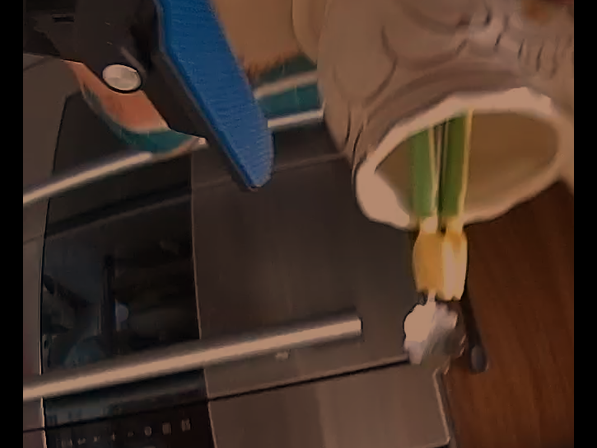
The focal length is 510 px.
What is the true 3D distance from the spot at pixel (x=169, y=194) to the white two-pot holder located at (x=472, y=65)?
roughly 43.4 centimetres
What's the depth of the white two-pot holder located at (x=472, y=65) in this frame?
roughly 14.4 centimetres
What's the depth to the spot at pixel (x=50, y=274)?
roughly 52.0 centimetres
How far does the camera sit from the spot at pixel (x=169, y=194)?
roughly 53.4 centimetres
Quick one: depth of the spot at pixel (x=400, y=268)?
roughly 44.3 centimetres
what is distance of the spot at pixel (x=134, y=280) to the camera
roughly 49.6 centimetres
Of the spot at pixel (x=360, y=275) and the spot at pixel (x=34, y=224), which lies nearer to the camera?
the spot at pixel (x=360, y=275)
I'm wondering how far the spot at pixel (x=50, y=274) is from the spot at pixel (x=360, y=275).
roughly 34.4 centimetres
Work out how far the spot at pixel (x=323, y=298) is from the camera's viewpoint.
roughly 44.5 centimetres
